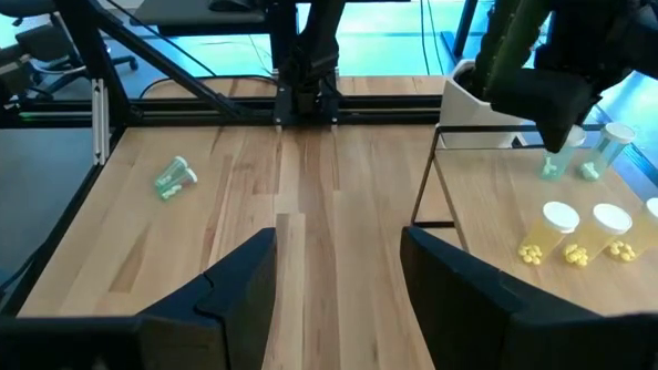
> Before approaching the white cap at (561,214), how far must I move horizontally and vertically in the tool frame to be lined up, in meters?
Move 0.189 m right and 0.070 m down.
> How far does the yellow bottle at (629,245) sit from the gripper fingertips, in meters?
0.353 m in a straight line.
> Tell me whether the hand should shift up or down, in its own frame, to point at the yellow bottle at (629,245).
It's down in the gripper's frame.
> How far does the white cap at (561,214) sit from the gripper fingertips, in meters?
0.257 m in a straight line.
